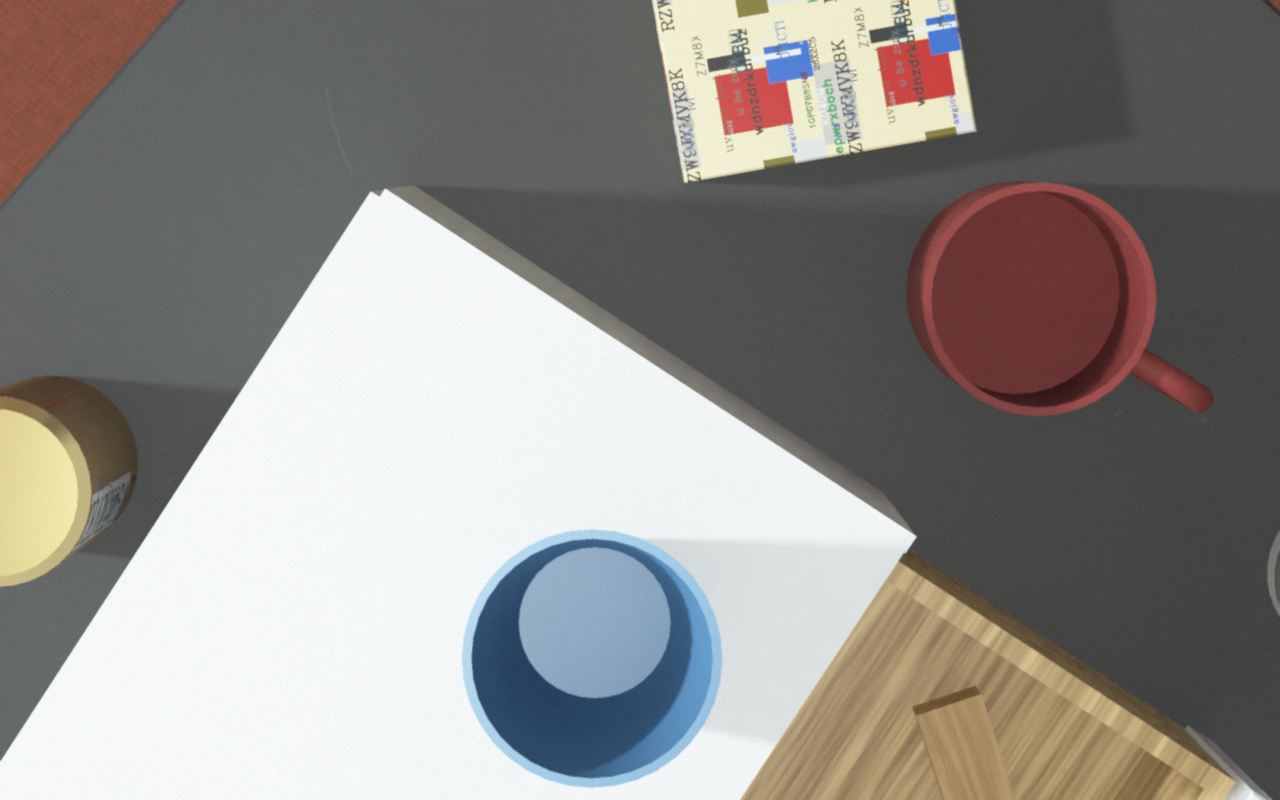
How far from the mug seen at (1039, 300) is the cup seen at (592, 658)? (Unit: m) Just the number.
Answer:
0.25
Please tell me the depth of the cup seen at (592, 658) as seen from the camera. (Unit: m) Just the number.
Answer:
1.16
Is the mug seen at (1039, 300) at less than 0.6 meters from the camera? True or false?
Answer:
False
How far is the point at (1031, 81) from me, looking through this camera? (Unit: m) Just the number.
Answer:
1.30
